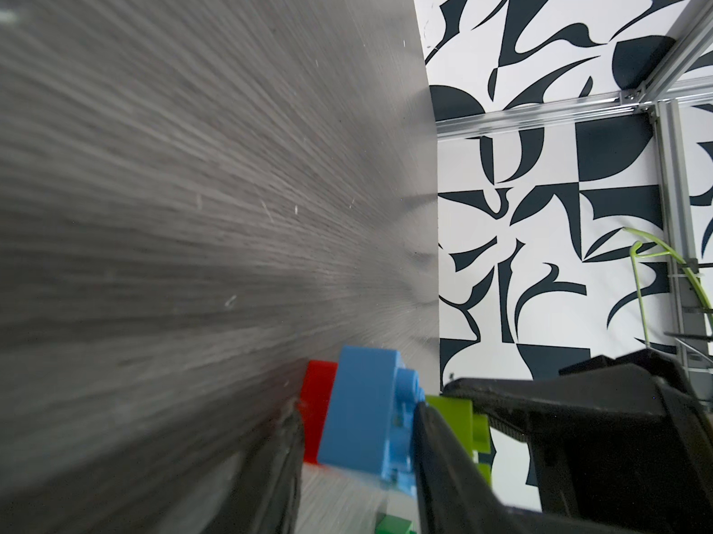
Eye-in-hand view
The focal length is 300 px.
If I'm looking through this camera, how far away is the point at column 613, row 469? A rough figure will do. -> 13 centimetres
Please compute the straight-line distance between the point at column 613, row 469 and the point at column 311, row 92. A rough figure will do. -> 19 centimetres
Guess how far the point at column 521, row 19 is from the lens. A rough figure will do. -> 47 centimetres
